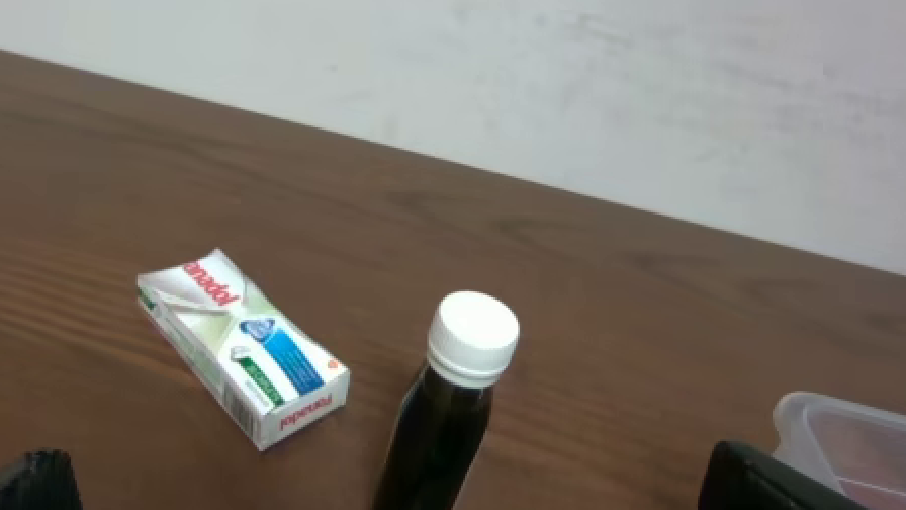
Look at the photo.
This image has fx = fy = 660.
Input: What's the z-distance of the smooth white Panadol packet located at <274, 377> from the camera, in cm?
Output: I'd say 29.5 cm.
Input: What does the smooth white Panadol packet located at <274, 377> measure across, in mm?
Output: Just about 48 mm.
